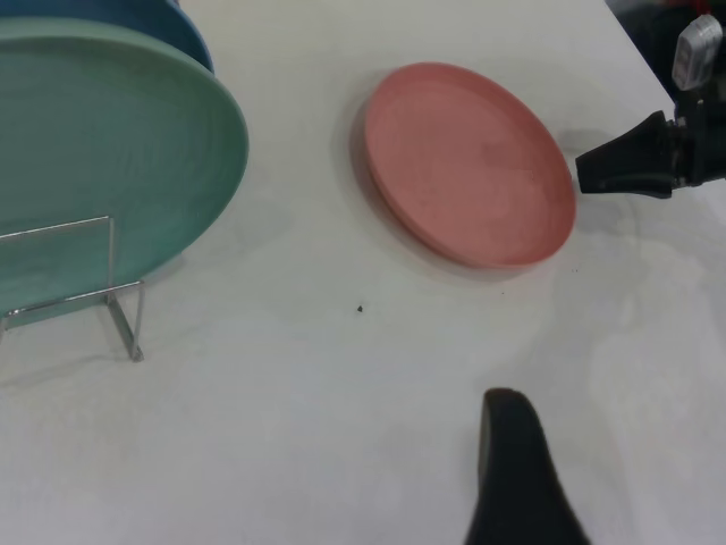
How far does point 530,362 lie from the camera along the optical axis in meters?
0.529

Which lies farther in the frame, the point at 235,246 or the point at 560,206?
the point at 560,206

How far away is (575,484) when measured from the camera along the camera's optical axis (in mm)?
496

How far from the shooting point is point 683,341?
617 mm

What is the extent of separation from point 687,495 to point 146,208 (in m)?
0.447

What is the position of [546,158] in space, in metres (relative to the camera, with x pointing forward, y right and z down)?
(0.636, 0.160, -0.112)

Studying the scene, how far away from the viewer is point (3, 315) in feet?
1.200

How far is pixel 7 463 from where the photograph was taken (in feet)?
1.155

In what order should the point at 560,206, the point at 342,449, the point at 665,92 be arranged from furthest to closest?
the point at 665,92 → the point at 560,206 → the point at 342,449

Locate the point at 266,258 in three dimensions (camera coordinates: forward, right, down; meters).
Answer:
(0.470, -0.071, -0.015)

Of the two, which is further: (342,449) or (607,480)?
(607,480)

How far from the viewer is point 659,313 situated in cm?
61.9

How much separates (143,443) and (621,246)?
1.480ft

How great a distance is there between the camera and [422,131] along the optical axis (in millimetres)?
589

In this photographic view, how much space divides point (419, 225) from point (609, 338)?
0.194m

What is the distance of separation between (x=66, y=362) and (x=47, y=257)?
64 millimetres

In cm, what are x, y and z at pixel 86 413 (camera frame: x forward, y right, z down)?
(37.8, -15.3, 7.2)

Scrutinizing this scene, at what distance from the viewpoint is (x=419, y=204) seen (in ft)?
1.799

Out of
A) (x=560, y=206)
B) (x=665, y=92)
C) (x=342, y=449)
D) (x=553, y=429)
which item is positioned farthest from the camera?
(x=665, y=92)

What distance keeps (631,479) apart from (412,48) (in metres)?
0.410

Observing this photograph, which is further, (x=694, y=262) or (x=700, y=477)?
(x=694, y=262)

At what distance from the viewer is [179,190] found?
1.168 ft

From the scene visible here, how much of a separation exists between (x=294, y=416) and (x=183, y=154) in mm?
177
